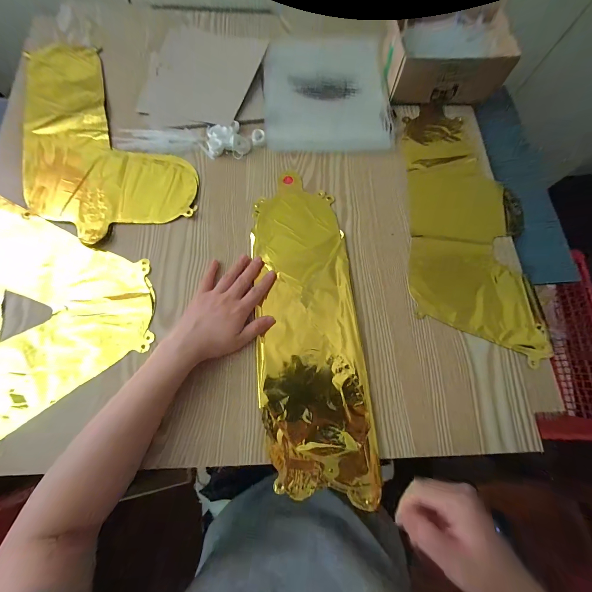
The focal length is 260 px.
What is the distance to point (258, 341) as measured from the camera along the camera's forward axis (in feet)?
1.094

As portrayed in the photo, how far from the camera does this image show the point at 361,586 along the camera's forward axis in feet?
0.751

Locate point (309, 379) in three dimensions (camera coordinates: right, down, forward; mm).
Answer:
(17, 105, 323)

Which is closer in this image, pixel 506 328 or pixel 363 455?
pixel 363 455

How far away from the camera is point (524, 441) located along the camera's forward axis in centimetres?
30.6

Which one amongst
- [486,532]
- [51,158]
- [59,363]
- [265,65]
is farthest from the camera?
[265,65]

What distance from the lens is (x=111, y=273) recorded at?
35.0 cm

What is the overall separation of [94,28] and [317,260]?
0.656 meters

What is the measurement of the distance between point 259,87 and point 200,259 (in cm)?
33.4

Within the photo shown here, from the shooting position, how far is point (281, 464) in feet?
0.958

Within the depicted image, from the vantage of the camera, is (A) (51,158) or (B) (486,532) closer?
(B) (486,532)

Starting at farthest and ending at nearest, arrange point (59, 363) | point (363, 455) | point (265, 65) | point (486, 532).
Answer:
point (265, 65) → point (59, 363) → point (363, 455) → point (486, 532)

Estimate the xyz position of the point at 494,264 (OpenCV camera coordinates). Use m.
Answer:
(0.292, -0.046, 0.376)

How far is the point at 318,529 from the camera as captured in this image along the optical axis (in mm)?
315

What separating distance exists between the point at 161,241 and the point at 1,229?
218mm

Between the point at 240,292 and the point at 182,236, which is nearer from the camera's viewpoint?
the point at 240,292

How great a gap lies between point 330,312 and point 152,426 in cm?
24.0

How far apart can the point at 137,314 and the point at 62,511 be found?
20.1 centimetres

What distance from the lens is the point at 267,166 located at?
41.4 centimetres

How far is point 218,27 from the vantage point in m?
0.520

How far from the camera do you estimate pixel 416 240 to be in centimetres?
37.5

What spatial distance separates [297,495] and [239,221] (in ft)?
1.172

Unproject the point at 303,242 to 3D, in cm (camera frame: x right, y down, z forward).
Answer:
(1.1, -7.9, 37.8)
